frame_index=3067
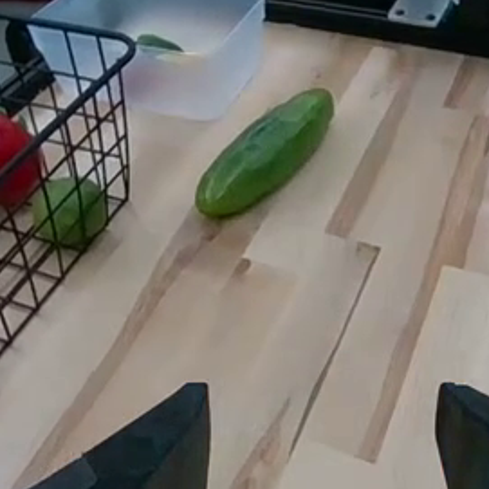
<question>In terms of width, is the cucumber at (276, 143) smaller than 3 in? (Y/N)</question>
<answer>Y.</answer>
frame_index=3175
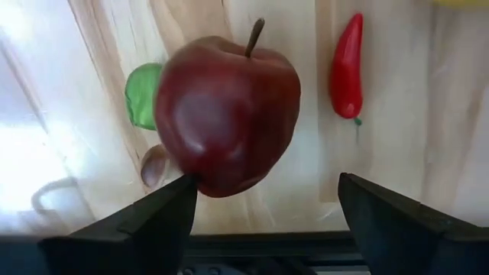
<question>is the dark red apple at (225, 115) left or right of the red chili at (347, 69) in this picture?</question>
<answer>left</answer>
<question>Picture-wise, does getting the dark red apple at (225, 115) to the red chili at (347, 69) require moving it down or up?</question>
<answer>up</answer>
